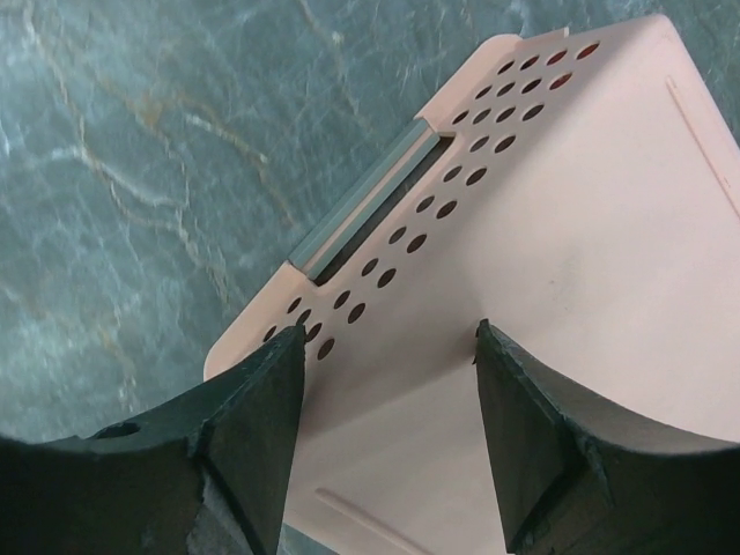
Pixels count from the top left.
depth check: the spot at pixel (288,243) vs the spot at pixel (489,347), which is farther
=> The spot at pixel (288,243)
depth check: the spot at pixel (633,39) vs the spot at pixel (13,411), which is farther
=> The spot at pixel (13,411)
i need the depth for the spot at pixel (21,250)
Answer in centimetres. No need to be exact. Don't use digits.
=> Eighteen centimetres
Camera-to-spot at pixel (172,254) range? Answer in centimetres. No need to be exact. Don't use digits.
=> Twenty centimetres
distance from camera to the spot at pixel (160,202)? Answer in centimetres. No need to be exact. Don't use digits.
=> Nineteen centimetres
